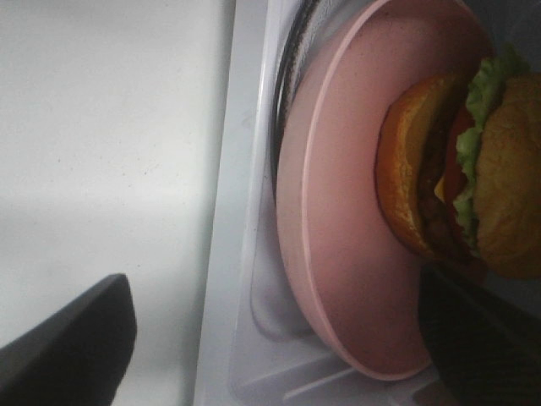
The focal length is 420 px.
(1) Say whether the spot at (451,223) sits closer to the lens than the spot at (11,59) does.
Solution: no
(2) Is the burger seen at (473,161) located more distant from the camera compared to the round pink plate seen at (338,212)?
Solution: no
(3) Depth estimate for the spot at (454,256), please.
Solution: 22.9 cm
